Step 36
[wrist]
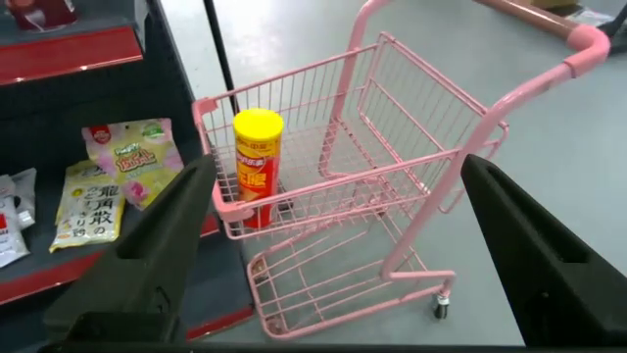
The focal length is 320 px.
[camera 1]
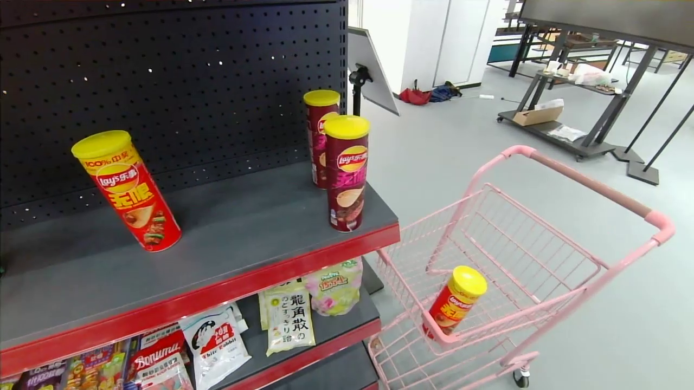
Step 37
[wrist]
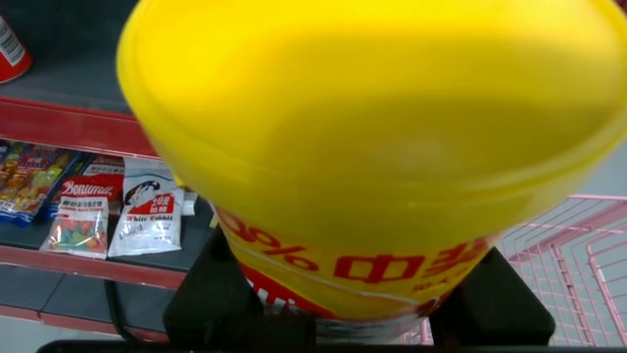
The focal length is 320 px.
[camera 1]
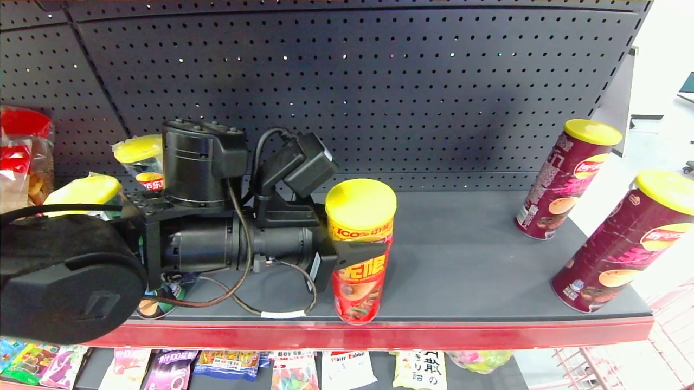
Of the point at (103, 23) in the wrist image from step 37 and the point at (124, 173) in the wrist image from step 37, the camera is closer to the point at (103, 23) in the wrist image from step 37.
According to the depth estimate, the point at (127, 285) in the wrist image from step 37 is 38.4 in from the camera.
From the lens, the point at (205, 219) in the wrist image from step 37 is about 26.7 in away.
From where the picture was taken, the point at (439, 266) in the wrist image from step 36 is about 46.1 in away.
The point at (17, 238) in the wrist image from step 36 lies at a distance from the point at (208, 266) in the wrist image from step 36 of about 20.2 in.
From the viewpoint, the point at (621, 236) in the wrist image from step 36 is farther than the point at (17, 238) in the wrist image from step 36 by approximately 26.5 in.
